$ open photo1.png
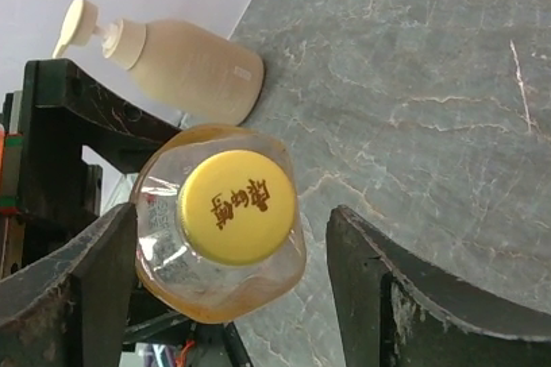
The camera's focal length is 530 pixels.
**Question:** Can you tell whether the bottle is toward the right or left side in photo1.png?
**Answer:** Left.

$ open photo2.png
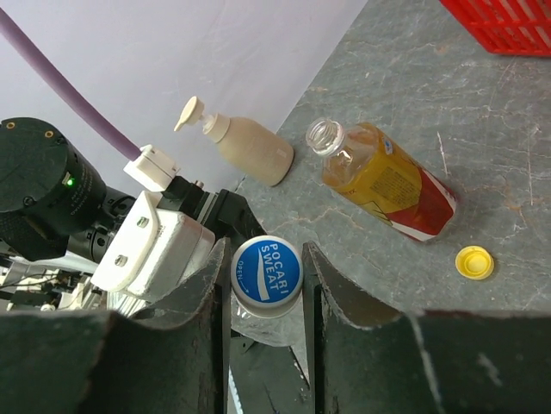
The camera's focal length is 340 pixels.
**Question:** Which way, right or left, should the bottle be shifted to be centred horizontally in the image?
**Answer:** Left.

